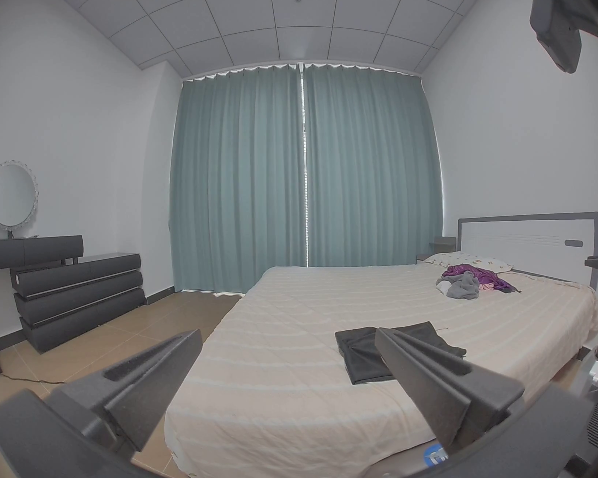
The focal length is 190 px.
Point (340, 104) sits 75.9 inches from the camera.
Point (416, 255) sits 80.3 inches from the camera.
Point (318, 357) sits 17.1 inches from the camera.
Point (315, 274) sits 55.1 inches from the camera.
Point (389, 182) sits 77.5 inches from the camera.
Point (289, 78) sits 75.2 inches from the camera.
